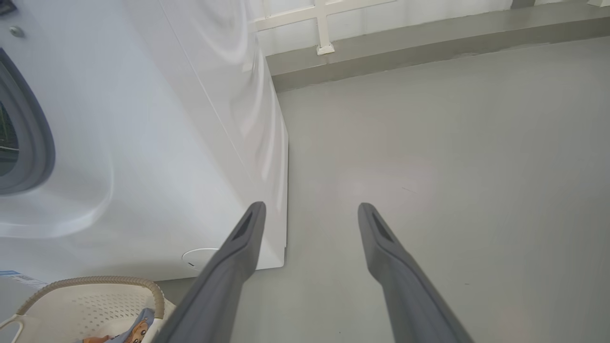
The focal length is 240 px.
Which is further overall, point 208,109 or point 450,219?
point 450,219

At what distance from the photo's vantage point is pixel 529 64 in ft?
2.556

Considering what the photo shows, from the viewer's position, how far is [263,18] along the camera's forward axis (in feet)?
3.084

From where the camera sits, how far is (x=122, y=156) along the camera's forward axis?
0.754 ft

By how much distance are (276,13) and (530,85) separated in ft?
3.084

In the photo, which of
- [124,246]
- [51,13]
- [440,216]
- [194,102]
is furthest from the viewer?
[440,216]

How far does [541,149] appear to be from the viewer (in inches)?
21.06

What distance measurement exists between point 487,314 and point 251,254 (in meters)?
0.442

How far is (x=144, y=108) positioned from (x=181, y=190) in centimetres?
10.2

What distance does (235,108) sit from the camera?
310 millimetres

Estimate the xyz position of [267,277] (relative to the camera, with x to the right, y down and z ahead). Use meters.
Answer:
(-0.072, 0.177, 0.467)

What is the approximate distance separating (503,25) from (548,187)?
2.571ft

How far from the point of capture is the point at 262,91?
483 millimetres

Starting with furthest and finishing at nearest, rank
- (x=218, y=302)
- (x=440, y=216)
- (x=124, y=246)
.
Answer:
1. (x=440, y=216)
2. (x=124, y=246)
3. (x=218, y=302)

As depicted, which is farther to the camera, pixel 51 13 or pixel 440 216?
pixel 440 216

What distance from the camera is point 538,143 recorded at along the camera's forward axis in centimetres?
55.0

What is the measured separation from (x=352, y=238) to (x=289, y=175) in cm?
26.4

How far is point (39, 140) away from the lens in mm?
234

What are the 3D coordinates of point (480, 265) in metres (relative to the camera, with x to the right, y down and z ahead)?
(0.311, 0.133, 0.401)

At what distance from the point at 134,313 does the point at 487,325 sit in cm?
60.9

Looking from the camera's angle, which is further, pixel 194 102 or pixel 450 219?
pixel 450 219

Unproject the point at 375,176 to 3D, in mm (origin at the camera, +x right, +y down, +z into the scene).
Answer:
(182, -31, 589)

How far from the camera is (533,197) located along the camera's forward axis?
0.462 meters
